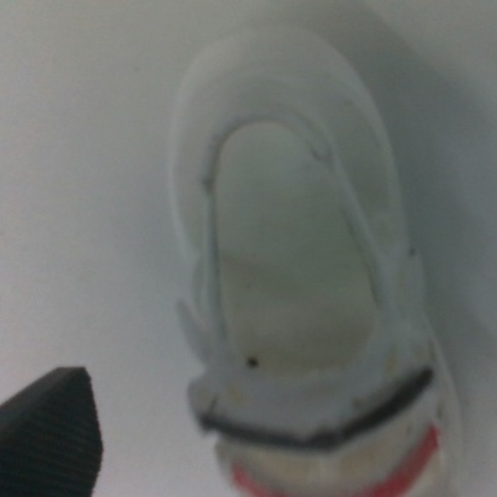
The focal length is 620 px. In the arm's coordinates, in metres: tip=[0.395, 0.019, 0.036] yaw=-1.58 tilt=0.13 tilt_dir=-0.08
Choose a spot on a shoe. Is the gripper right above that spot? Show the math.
Shoe: at (293, 276)
Spot straight below the gripper: (333, 329)
Offset right in the picture: about -0.009 m
Offset up in the picture: about 0.015 m
Picture right, in the arm's axes = (cos(yaw), sin(yaw)) = (cos(-1.58), sin(-1.58)) = (-0.009, -1.000)
Picture up, in the arm's axes = (-sin(yaw), cos(yaw)) = (1.000, -0.009)
Move = offset right * picture right + offset up * picture up = -0.009 * (-0.009, -1.000) + 0.015 * (1.000, -0.009) = (0.015, 0.009) m
Target = tip + move = (0.395, 0.019) + (0.015, 0.009) = (0.410, 0.028) m
Distance to move = sqrt(0.015^2 + 0.009^2) = 0.017 m
Lined up (within 0.02 m)? 0.017 < 0.02, so yes
